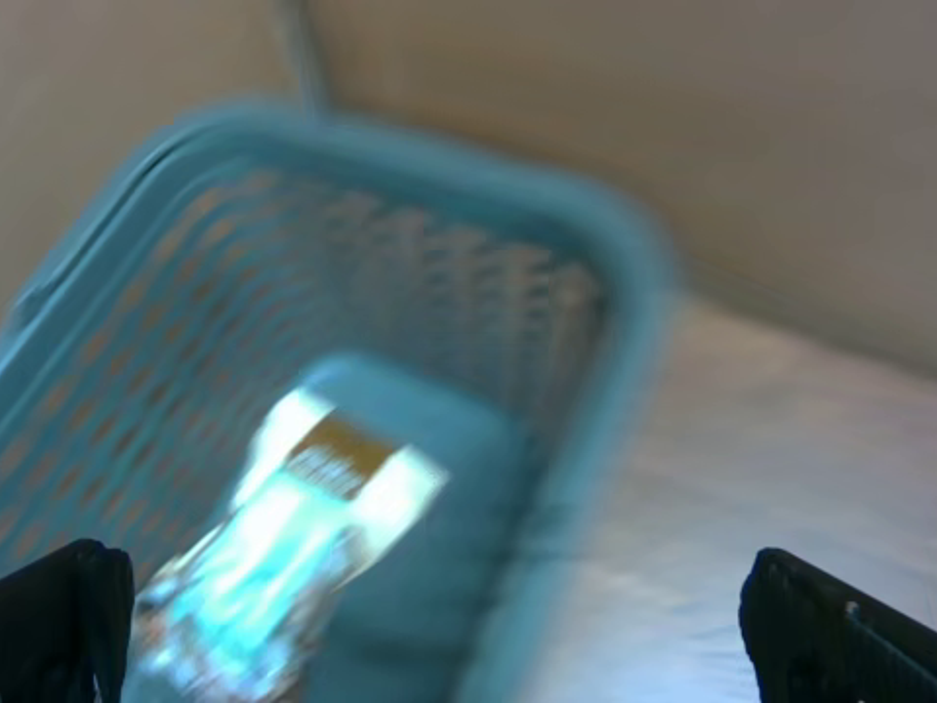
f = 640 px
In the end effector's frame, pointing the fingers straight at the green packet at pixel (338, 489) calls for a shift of 6.7 centimeters to the left and 23.4 centimeters down.
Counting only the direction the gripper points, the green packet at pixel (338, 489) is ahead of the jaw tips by 31.8 centimeters.
